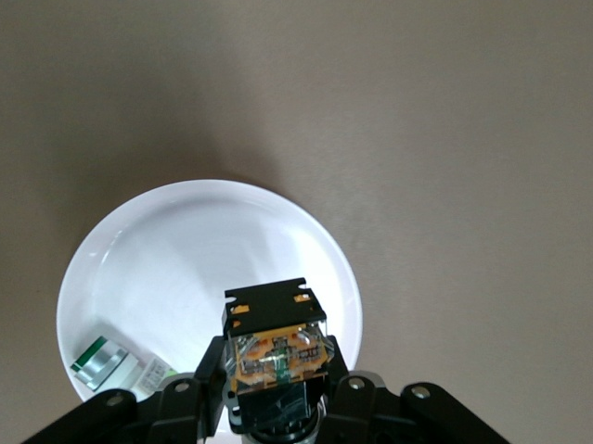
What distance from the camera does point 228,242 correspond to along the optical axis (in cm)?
22.9

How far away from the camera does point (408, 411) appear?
101mm

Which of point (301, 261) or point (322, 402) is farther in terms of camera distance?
point (301, 261)

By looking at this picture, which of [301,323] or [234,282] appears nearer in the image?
[301,323]

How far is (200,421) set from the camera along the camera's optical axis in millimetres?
111

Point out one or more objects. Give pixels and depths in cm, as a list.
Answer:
- white-pink plate [185,248]: 22.8 cm

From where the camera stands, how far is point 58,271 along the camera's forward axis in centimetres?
22.7

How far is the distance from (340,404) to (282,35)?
20.2 centimetres

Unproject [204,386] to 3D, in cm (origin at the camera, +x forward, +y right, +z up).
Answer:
(12.1, -3.1, -5.6)

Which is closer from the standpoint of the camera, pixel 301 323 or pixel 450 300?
pixel 301 323

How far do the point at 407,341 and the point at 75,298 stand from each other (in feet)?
0.719

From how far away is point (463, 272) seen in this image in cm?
24.7

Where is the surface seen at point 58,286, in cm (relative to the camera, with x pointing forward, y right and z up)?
(22.8, -15.2, -4.2)

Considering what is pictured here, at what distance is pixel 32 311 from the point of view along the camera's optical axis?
9.01 inches

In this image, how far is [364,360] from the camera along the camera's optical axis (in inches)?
9.89

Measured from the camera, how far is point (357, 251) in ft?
0.786

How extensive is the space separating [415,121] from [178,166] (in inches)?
6.01

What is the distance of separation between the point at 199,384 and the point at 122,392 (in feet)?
0.075
